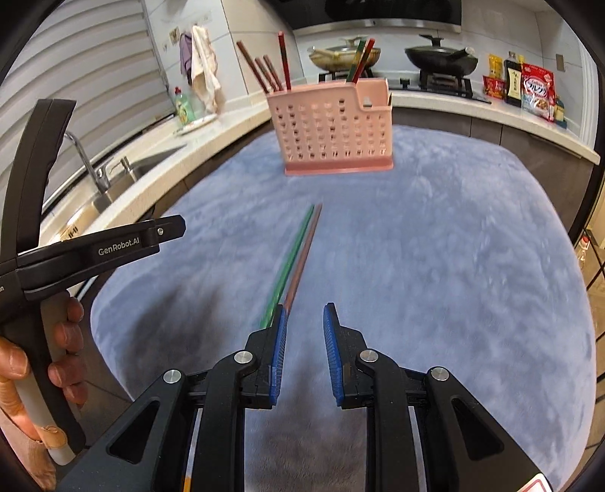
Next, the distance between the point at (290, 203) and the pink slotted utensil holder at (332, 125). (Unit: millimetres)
Around 134 millimetres, point to point.
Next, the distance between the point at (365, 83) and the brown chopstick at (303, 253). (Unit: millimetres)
Around 292 millimetres, point to point.
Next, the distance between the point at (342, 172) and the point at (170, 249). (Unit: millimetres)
Around 294 millimetres, point to point.
